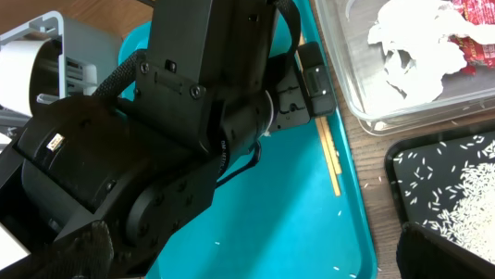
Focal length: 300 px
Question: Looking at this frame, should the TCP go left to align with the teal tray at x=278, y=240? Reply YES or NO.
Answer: NO.

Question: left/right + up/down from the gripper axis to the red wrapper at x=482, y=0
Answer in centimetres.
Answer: Right by 21.4 centimetres, up by 6.4 centimetres.

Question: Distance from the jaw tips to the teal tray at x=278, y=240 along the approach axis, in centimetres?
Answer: About 19.9 centimetres.

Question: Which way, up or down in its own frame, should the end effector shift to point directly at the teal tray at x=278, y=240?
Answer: Down.

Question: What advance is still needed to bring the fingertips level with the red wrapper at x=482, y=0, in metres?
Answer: About 0.233 metres.

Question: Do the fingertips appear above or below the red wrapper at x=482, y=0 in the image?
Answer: Below.

